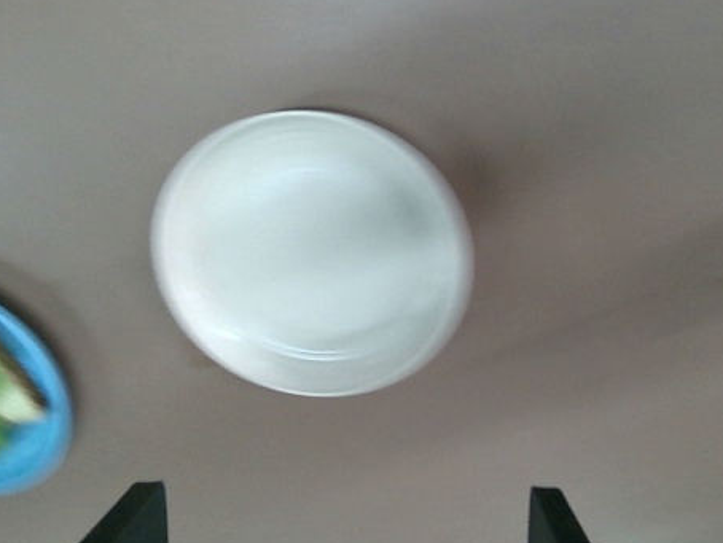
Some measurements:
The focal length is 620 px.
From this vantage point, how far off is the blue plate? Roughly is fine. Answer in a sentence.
Along the camera's viewing axis, the blue plate is 49 cm out.
